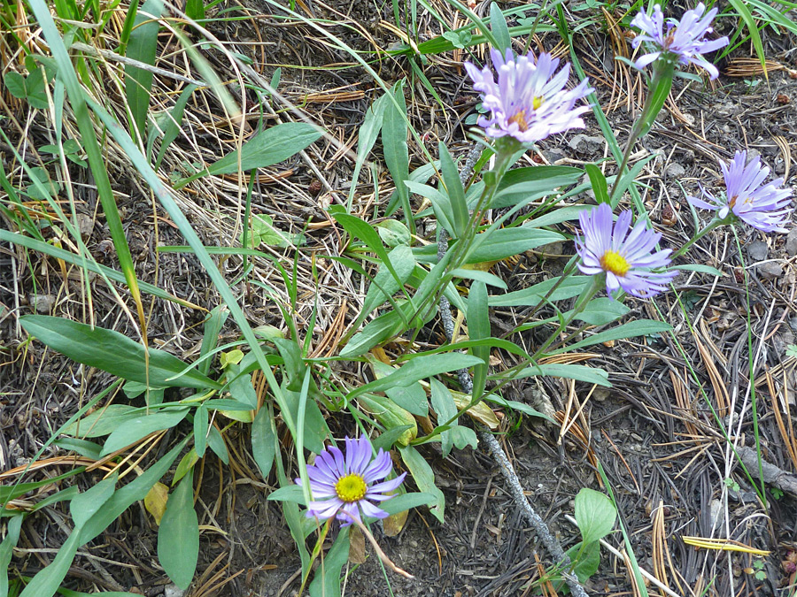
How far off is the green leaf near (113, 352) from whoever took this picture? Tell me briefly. Estimated at 298 mm.
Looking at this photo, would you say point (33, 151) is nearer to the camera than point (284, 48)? yes
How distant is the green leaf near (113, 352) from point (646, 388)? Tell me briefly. They're about 252 mm apart.
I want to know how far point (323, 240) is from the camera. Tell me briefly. Depth: 377 mm.
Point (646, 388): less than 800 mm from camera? yes
